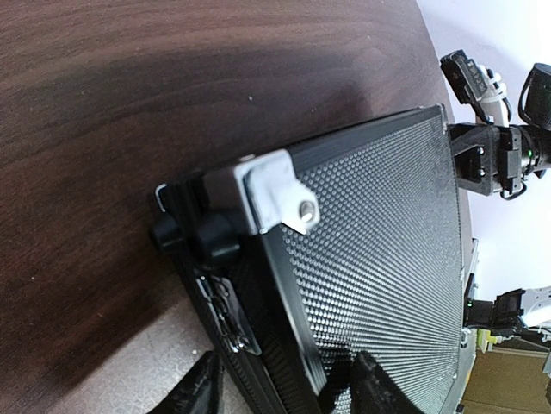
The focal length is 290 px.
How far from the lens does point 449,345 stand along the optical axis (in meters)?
0.20

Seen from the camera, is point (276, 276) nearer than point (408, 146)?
Yes

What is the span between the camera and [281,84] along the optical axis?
155 mm

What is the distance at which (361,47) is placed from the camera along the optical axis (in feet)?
0.73

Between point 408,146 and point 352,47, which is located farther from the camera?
point 352,47

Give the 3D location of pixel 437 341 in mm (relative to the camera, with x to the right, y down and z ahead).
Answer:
(109, 88, 170)

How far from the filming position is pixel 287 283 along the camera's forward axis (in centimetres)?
7.0

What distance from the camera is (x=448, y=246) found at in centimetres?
17.7

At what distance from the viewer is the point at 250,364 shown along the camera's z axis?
9.3 cm

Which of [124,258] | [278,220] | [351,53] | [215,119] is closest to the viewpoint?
[278,220]

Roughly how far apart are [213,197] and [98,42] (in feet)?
0.29

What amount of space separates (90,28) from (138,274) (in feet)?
0.33

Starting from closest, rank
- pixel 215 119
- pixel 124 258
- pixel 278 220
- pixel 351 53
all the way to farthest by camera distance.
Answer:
pixel 278 220
pixel 124 258
pixel 215 119
pixel 351 53

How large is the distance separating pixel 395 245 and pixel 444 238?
0.269 ft

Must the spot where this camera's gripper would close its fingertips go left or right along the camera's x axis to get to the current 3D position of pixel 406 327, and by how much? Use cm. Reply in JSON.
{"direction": "right", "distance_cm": 6.0}

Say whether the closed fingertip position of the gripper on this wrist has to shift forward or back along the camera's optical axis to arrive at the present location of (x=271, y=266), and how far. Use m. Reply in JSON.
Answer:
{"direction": "back", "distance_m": 0.027}

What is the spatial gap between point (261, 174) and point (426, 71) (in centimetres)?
43.2

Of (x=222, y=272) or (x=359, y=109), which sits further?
(x=359, y=109)

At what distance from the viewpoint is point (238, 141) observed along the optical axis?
5.28 inches

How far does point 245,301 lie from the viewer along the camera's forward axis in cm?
7.8

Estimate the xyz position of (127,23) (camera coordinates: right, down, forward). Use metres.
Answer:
(-0.066, -0.081, 0.092)

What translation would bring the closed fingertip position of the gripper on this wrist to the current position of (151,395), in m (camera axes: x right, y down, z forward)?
(-0.058, 0.024, 0.006)

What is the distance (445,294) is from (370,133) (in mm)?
141

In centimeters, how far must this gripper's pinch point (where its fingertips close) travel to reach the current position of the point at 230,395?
5.9

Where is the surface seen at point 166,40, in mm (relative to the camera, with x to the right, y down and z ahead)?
(-52, -78, 106)

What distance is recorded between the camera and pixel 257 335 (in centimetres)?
8.2

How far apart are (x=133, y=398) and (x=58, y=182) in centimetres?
9.0
